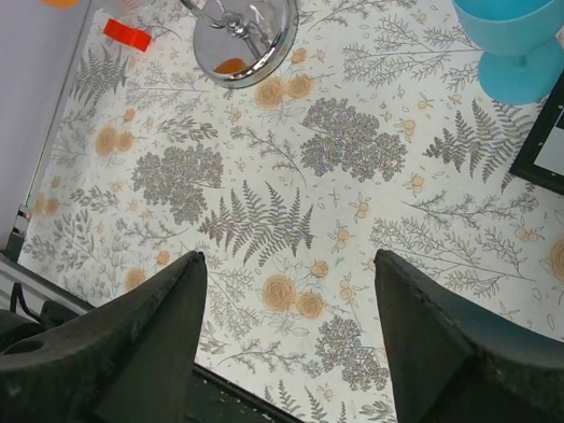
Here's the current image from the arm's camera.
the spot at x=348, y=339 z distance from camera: 47.4cm.
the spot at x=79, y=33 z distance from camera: 83.3cm.
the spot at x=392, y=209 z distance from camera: 47.0cm.
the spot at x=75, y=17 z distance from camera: 82.3cm.
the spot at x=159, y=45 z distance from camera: 66.5cm.
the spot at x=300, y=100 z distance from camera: 53.9cm.
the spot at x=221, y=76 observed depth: 58.1cm.
